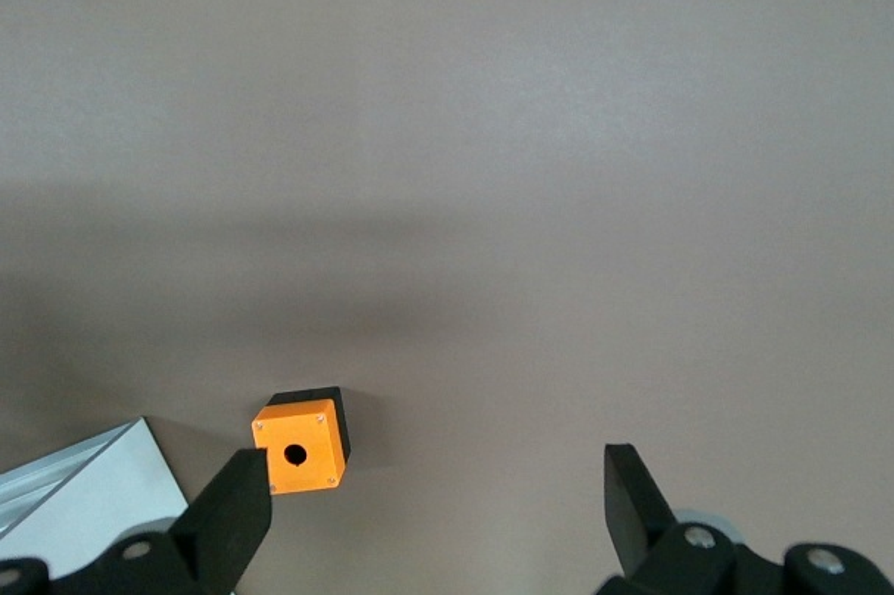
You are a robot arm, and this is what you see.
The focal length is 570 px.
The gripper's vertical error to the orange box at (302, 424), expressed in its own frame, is 6.0 in down.
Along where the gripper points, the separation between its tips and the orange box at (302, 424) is 14.2 in.
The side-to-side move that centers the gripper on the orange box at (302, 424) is 5.9 in to the left.
